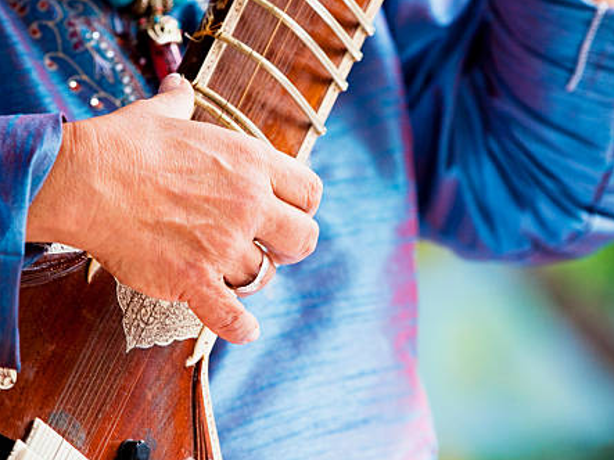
Input: If I'm looking through this camera, how far away is the curved fret at (298, 33) in inches?
Output: 29.0 in
Input: What depth would a depth sensor at the camera report for the metal fret at (277, 76) in inches?
Output: 28.7 in
